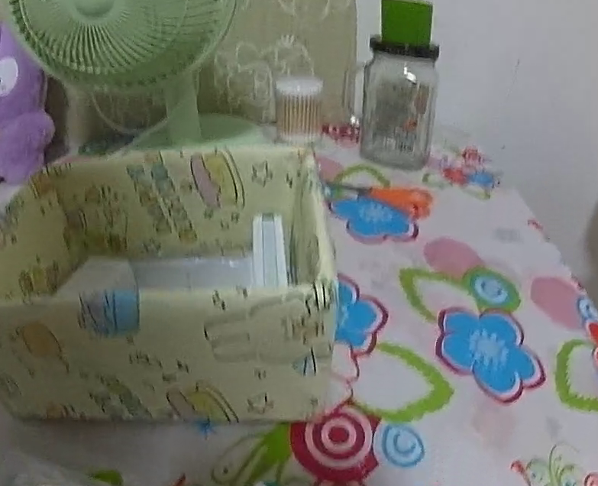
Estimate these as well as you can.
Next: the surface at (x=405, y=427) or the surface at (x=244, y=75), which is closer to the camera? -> the surface at (x=405, y=427)
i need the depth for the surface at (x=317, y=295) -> 19.2 cm
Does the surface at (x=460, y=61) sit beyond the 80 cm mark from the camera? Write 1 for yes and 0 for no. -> 0
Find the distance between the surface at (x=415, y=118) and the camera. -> 47.4 cm
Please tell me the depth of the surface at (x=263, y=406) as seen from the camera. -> 23.0 cm
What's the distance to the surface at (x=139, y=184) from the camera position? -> 31.5 cm
